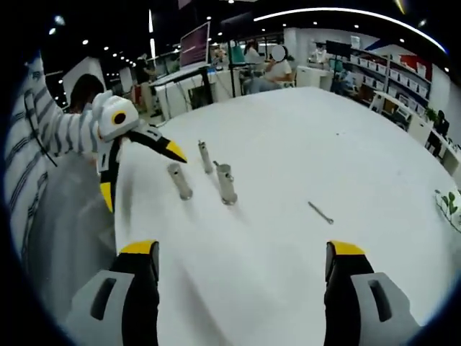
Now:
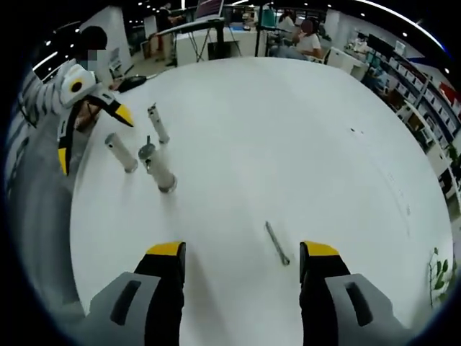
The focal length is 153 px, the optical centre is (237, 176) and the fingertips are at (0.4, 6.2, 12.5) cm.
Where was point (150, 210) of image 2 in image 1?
[222, 221]
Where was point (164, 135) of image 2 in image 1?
[210, 166]
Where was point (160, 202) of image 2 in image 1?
[229, 213]
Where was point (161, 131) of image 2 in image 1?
[208, 162]
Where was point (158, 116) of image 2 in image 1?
[206, 150]
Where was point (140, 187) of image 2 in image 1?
[202, 208]
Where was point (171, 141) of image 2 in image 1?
[215, 171]
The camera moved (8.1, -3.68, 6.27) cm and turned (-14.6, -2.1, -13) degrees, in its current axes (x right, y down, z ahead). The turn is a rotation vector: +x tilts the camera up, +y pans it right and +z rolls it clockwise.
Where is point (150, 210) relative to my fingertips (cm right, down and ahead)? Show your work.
Same point in image 1: (222, 221)
Lens distortion: too large to triangulate
Depth: about 15.6 cm
Right of the camera: about -10.2 cm
Down from the camera: about 4.1 cm
From the fingertips = (right, down, depth) - fingertips = (-10.2, 4.1, 15.6) - (0.4, 6.2, 12.5) = (-10.6, -2.1, 3.1) cm
If I closed now, would that point be between the fingertips? no
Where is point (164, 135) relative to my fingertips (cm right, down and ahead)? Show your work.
Same point in image 1: (210, 166)
Lens distortion: too large to triangulate
Depth: about 20.2 cm
Right of the camera: about -10.8 cm
Down from the camera: about -6.0 cm
From the fingertips = (right, down, depth) - fingertips = (-10.8, -6.0, 20.2) - (0.4, 6.2, 12.5) = (-11.2, -12.2, 7.7) cm
If I closed now, would that point be between the fingertips? no
